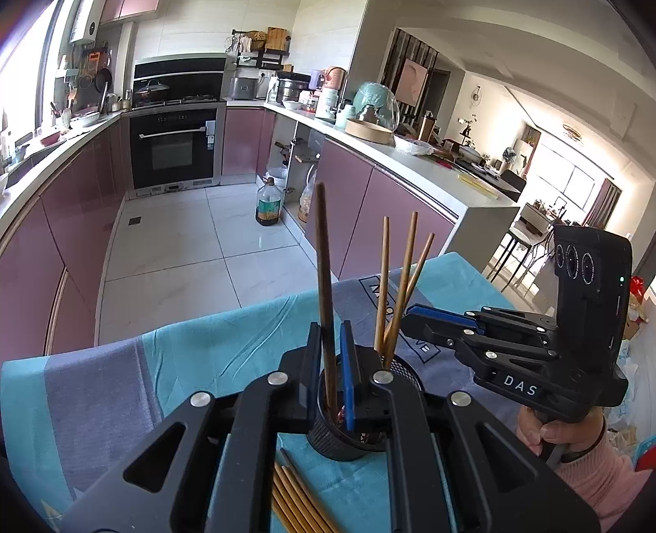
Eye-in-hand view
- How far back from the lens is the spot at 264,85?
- Maybe 74.9 in.
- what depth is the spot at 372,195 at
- That's 38.0 in.
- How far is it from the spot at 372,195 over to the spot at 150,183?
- I'd say 74.7 in.
